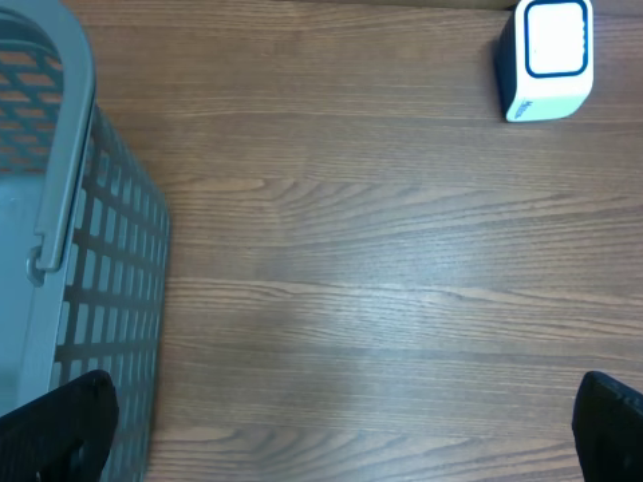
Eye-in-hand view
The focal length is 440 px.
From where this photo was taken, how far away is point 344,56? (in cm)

Around 56.0 cm.

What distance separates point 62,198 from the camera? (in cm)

23.1 cm.

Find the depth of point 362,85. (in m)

0.551 m.

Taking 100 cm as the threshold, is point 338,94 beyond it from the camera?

No.

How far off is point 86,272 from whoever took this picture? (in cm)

Approximately 28.5 cm.

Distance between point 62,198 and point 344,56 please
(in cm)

approx 42.7 cm

